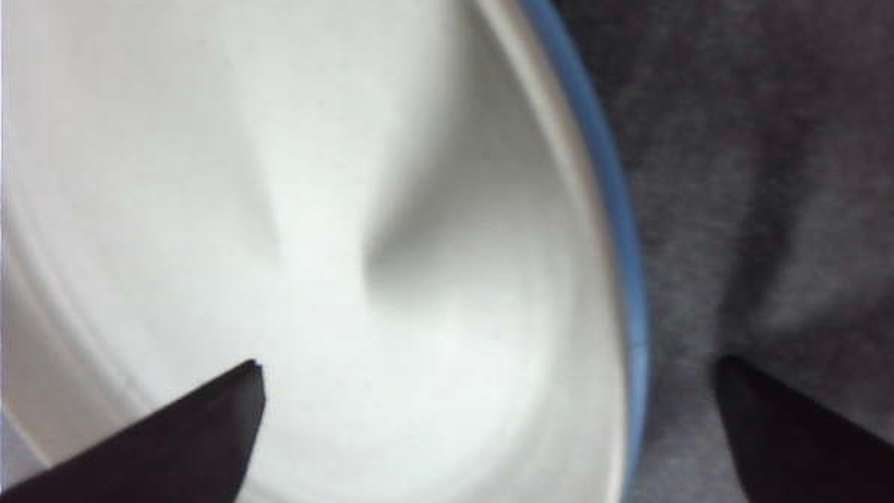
Own-frame vertical fingertip shift toward the white plate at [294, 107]:
Up.
lateral correction for the white plate:
Left.
end effector approach distance the white plate:
1.5 in.
